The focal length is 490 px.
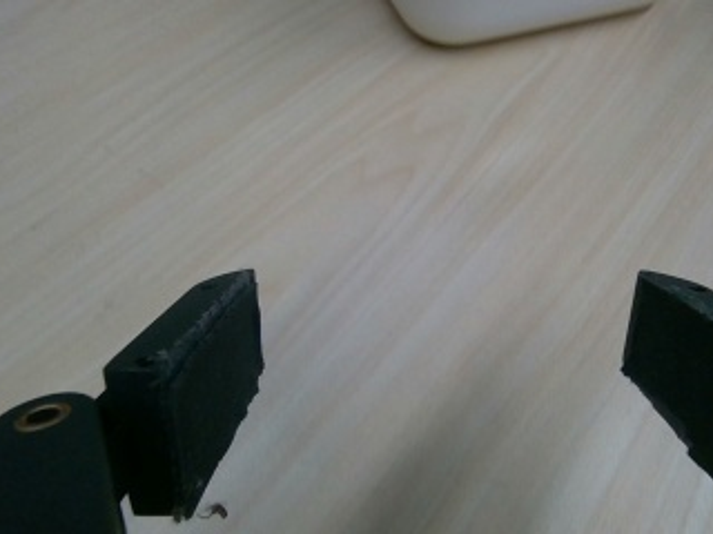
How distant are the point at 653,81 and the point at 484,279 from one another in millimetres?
154

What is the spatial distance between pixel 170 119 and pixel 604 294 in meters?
0.220

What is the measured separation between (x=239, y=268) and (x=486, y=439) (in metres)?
0.115

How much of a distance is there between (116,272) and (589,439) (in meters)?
0.190

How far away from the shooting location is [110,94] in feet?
0.873

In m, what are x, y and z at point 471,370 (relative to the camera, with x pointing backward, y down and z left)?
(-0.170, 0.037, -0.041)

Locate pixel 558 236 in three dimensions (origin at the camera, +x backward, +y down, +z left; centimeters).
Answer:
(-19.5, -1.3, -8.4)

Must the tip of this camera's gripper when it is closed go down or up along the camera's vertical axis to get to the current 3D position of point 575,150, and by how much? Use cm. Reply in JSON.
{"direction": "up", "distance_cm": 6.2}

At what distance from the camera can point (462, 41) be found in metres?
0.251

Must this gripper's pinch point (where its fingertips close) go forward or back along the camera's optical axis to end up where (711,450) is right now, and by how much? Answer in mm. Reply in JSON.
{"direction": "back", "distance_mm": 40}

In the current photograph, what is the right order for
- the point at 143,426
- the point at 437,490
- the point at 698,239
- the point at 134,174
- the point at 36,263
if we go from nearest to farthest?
the point at 143,426
the point at 437,490
the point at 698,239
the point at 36,263
the point at 134,174

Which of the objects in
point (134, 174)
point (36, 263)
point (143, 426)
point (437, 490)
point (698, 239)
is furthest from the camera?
point (134, 174)

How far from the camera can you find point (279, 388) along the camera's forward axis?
0.571ft

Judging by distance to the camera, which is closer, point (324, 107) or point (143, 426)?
point (143, 426)

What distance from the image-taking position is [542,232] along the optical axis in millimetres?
196

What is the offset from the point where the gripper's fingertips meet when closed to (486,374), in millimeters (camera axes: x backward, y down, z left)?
(-56, 31, -26)

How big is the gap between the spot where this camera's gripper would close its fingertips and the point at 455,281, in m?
0.079

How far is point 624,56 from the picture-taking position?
249 mm

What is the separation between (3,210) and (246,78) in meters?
0.128

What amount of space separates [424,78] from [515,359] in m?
0.157

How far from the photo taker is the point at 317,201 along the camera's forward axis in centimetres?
21.6

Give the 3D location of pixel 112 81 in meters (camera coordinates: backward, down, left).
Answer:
(-0.271, -0.100, 0.130)

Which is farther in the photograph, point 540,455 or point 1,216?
point 1,216

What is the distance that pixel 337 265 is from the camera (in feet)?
0.648

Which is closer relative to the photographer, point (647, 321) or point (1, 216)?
point (647, 321)

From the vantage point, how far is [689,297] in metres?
0.078

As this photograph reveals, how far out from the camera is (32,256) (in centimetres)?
21.5
